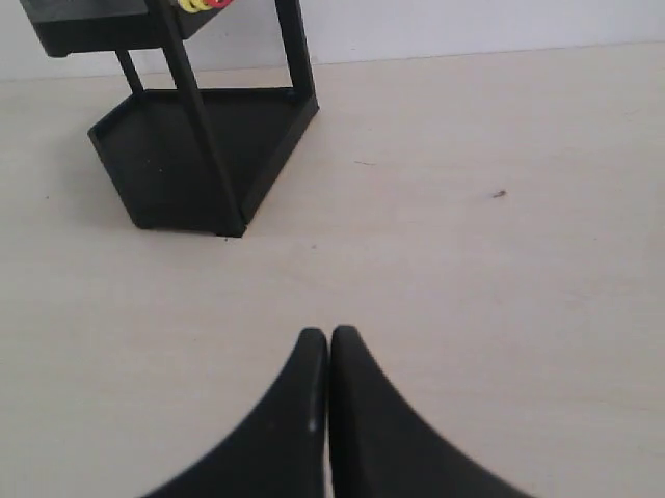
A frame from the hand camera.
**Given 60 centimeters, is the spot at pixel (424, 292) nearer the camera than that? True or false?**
True

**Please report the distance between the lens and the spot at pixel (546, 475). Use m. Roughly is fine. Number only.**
0.24

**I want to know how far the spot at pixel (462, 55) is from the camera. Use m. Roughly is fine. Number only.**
0.64

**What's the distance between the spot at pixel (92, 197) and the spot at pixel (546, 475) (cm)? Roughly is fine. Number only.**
45

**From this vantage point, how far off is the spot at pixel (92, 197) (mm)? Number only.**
508

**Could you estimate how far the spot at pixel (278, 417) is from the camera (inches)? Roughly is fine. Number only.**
3

